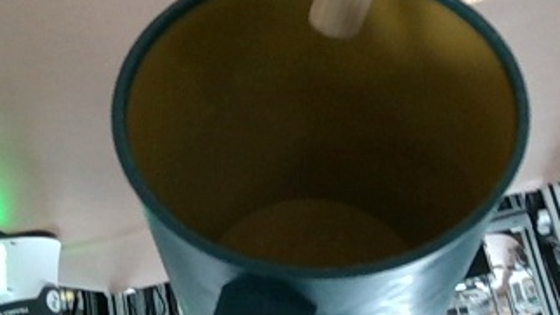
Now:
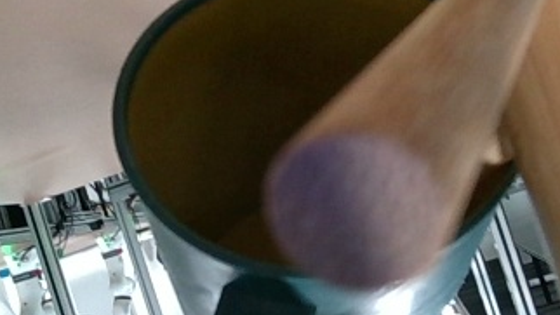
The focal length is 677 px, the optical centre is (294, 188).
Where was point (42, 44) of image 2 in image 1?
hidden
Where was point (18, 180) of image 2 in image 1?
[103, 260]
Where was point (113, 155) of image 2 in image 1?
hidden
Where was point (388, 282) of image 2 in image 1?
moved
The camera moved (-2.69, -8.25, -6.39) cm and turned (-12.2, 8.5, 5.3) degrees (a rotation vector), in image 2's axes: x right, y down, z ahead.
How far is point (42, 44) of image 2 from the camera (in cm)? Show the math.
Match in image 1: hidden, so can't triangulate
Estimated depth ≈ 70.2 cm
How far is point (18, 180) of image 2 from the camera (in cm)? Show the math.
Match in image 1: (103, 260)
Lens distortion: small
Corrected for the turn = (103, 260) rotated by (12.2, -8.5, -5.3) degrees = (-9, 138)
Shift in y = 138 - 180 = -42 px
Pixels from centre = 138 - 188 = -50 px
Depth = (focal length · move down - pixels from centre · move ahead) / shift = (677 · (-8.25) - (-50) · (-6.39)) / (-42) = (-5585.25 - 319.5) / (-42) = -5904.75 / (-42) = 140.6 cm
